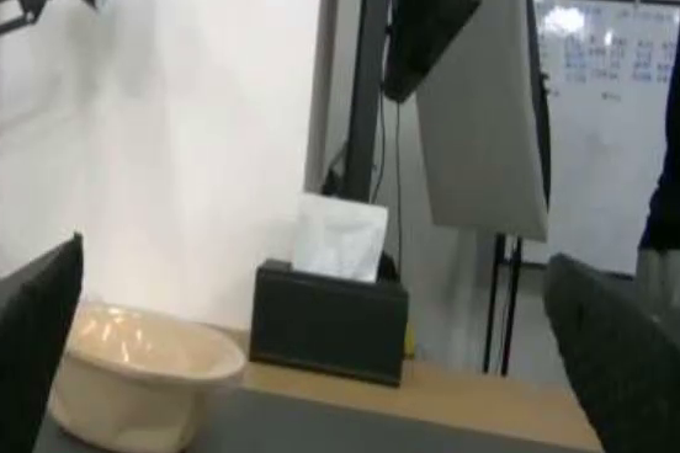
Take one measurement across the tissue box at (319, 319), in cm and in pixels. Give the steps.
True span ≈ 19.9 cm
Edge pixels: (253, 308), (404, 335)
Span in pixels = √((404 - 253)² + (335 - 308)²) = 153 px
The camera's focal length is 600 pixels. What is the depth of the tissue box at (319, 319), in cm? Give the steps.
Depth = focal length × true span / span in pixels = 600 × 19.9 / 153 = 78.0 cm
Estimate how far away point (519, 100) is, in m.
1.79
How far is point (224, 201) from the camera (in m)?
0.96
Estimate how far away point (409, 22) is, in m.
1.02
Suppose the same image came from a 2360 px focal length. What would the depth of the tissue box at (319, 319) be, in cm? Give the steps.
Depth = focal length × true span / span in pixels = 2360 × 19.9 / 153 = 307.0 cm
